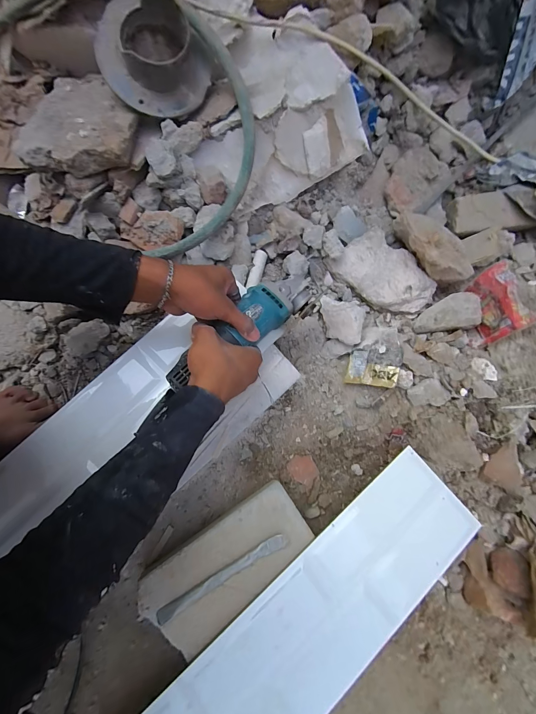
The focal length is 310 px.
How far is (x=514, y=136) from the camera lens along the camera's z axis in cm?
58.1

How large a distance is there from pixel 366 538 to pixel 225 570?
0.20 m

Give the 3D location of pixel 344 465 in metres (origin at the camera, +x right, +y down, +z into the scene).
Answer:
(0.130, 0.189, 0.527)

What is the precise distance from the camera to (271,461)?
0.53 meters

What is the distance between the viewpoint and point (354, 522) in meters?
0.43

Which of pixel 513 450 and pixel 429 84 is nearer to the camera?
pixel 513 450

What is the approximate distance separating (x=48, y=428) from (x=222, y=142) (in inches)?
20.66

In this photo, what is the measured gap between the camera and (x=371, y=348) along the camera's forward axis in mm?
516

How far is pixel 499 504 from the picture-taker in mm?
467

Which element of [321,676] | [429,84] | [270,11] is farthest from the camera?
[429,84]

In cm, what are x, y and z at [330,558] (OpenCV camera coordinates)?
(8.3, 27.7, 41.5)

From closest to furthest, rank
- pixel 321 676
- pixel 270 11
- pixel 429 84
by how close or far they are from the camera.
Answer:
pixel 321 676 < pixel 270 11 < pixel 429 84

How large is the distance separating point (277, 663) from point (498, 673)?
0.34 metres

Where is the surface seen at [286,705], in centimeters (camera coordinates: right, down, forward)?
(2.1, 41.6, 35.4)

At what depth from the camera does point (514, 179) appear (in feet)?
1.76

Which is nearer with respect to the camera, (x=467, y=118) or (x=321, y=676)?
(x=321, y=676)

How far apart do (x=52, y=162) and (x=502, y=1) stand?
70.9cm

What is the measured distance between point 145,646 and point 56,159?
0.75m

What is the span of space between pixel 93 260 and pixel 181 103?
34.8 cm

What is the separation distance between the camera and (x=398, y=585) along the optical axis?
0.41 m

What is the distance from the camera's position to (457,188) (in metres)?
0.60

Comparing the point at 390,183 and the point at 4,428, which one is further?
the point at 390,183

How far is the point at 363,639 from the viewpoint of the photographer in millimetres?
386
